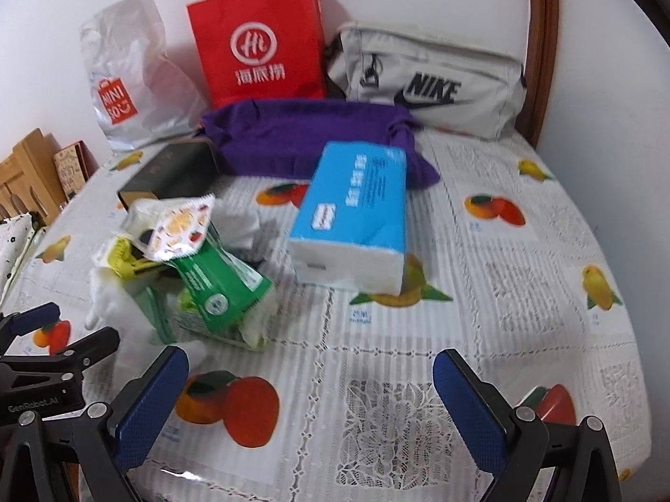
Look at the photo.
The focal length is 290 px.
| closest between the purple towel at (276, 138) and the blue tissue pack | blue tissue pack |
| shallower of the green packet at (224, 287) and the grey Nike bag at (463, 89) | green packet |
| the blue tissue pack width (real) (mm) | 82 |
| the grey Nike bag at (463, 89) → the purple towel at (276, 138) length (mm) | 324 |
